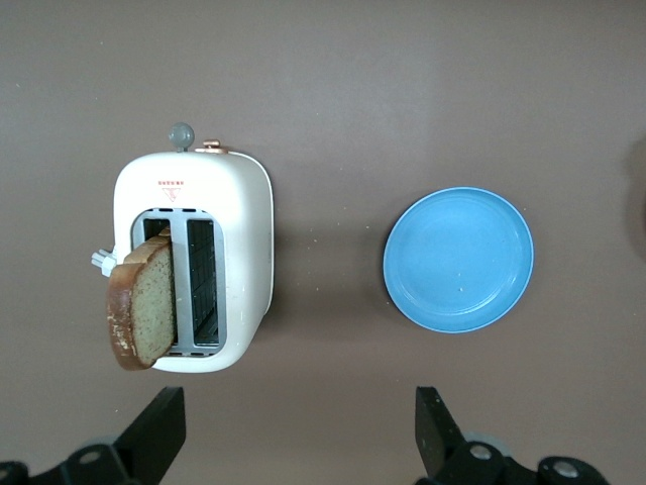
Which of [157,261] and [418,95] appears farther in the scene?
[418,95]

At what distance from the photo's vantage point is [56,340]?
56.8cm

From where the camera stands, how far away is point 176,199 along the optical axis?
35.9 cm

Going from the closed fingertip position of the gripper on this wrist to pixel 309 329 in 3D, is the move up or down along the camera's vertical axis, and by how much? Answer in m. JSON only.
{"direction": "down", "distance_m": 0.057}

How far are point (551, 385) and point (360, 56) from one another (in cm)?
54.0

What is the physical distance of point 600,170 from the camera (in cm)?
51.1

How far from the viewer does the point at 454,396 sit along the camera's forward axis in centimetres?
58.3

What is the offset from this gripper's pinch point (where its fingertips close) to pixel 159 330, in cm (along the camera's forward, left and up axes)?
(20.1, 14.6, -1.7)

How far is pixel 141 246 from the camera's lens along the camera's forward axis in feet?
1.16

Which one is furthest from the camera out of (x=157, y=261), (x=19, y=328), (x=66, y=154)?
(x=19, y=328)

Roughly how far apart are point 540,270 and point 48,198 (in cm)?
68.0

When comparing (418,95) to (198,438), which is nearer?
(418,95)

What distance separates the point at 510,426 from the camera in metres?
0.59

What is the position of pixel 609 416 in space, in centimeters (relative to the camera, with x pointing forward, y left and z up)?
(58.8, -42.9, -25.8)

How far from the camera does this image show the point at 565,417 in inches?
23.20

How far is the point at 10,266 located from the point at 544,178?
742 mm

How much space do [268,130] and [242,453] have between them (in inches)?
19.14

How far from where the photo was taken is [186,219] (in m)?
0.37

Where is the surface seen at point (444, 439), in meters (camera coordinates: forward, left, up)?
(0.114, -0.035, -0.056)

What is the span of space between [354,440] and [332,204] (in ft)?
1.19

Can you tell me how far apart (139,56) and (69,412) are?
20.86 inches

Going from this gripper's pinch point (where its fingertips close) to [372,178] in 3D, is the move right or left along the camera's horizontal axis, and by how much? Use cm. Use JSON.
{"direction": "right", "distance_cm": 7.2}

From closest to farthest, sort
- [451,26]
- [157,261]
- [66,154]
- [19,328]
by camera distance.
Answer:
1. [157,261]
2. [451,26]
3. [66,154]
4. [19,328]

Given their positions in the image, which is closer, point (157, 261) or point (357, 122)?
point (157, 261)

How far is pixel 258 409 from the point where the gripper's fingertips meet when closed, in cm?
47.3

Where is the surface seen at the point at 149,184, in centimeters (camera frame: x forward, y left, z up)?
(35.5, 16.1, 5.7)

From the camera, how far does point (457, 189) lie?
49.6 cm
